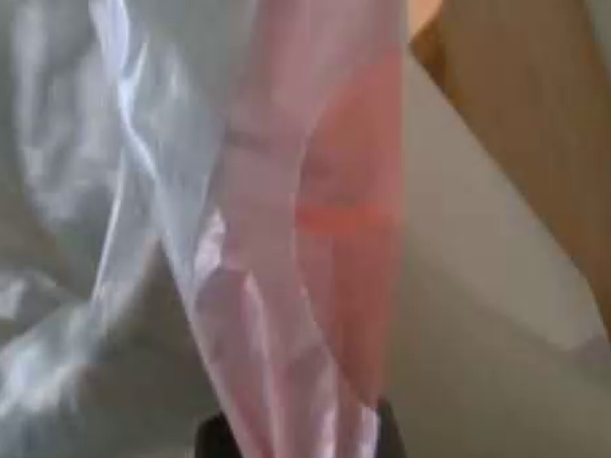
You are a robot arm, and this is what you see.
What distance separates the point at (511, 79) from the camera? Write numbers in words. Seventeen inches
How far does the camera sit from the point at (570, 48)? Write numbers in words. Twenty-two inches
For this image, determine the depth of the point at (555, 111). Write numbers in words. Twenty inches
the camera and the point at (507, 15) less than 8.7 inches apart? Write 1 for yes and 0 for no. 0
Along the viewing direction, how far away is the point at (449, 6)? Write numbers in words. Fifteen inches
